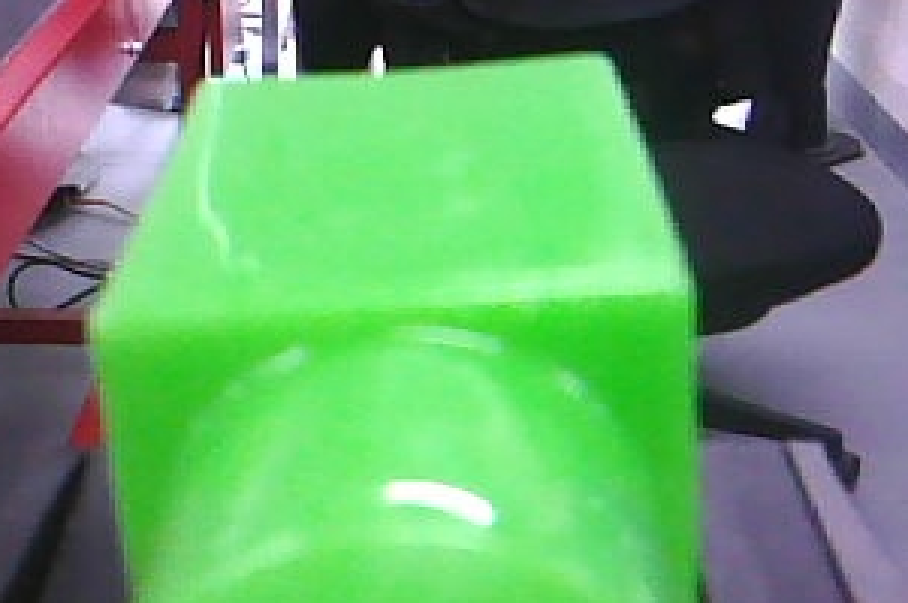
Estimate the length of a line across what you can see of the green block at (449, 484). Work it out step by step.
True size ≈ 3.5 cm
Edges: (114, 487), (699, 483)
Size in the image = √((699 - 114)² + (487 - 483)²) = 585 px
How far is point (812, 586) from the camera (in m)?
0.091
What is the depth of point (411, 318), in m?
0.088
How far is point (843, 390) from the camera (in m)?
2.115
